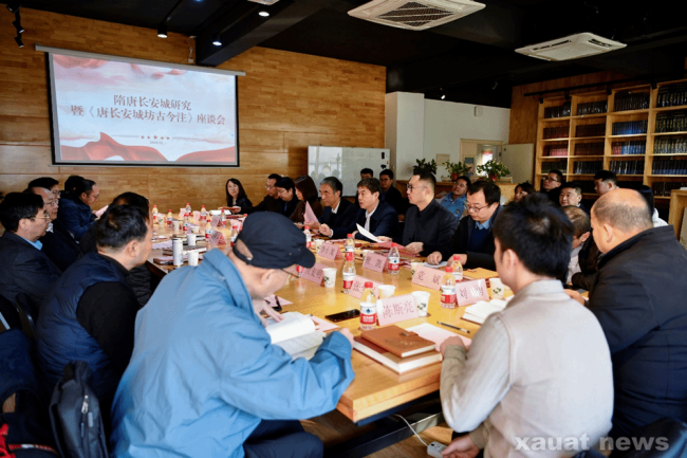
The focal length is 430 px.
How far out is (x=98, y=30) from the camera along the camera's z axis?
6.18 meters

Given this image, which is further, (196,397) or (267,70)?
(267,70)

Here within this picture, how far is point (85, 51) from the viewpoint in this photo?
6090mm

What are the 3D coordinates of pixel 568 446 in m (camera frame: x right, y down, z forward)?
(0.59, 0.57, 1.14)

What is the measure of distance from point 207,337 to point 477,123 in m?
10.2

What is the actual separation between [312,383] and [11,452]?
2.46ft

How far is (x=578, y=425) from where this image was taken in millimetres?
1134

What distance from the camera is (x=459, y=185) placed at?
633 centimetres

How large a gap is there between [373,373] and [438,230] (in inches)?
93.1

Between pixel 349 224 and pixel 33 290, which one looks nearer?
pixel 33 290

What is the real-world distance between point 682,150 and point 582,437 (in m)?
8.27

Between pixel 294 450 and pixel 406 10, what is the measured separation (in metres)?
3.66

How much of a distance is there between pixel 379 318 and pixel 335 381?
0.64m

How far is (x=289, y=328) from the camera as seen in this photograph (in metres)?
1.69

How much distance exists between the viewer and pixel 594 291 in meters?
1.57

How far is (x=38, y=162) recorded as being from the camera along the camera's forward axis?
19.7 feet

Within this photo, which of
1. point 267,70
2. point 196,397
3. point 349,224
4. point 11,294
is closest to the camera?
point 196,397

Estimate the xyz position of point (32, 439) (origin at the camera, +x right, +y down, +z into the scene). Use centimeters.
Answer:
(-81, 54, 112)

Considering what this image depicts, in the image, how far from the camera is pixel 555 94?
9.28 metres

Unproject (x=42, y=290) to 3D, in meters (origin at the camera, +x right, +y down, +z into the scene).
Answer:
(-1.68, 0.34, 2.41)

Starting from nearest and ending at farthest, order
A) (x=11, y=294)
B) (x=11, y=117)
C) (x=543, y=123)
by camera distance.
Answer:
1. (x=11, y=294)
2. (x=11, y=117)
3. (x=543, y=123)

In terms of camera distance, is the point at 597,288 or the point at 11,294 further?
the point at 11,294

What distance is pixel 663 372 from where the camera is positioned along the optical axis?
4.61ft
